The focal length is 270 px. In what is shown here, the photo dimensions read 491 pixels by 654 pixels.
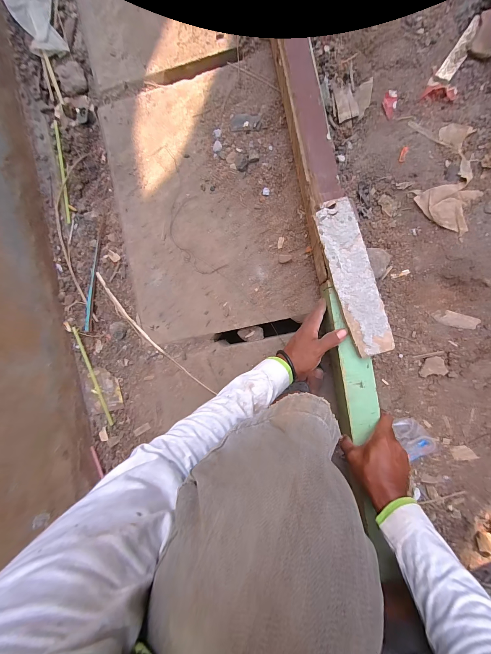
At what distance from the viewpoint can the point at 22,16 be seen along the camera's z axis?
709 mm

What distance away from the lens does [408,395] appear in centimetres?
53.9

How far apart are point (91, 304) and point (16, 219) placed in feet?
0.770

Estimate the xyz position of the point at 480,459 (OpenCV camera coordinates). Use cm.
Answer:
(45.2, 25.3, 49.4)

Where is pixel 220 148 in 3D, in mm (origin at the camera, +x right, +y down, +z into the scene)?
(-53, -403, 601)

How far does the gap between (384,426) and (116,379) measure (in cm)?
60.3

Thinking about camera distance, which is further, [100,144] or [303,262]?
[100,144]

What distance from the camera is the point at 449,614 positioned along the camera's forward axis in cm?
27.1

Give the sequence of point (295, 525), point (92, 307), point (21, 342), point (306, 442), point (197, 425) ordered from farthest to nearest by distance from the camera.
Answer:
point (92, 307) > point (21, 342) > point (197, 425) > point (306, 442) > point (295, 525)

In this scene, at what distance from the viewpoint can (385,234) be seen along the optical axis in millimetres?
522

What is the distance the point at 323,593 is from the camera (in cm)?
12.4

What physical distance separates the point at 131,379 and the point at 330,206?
587mm

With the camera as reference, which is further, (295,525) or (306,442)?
(306,442)

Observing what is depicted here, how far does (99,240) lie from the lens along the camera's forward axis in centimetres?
67.8

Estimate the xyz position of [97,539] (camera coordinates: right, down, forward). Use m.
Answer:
(-0.101, 0.147, 0.200)

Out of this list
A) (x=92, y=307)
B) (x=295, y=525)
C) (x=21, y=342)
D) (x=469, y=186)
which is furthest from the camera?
(x=92, y=307)

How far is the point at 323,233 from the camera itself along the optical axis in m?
0.429

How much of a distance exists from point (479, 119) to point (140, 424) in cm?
95.0

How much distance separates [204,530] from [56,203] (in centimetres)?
82.9

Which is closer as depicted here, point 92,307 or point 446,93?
point 446,93

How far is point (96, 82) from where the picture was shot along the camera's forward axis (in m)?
0.672

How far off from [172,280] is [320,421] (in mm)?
514

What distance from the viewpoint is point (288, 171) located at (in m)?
0.578
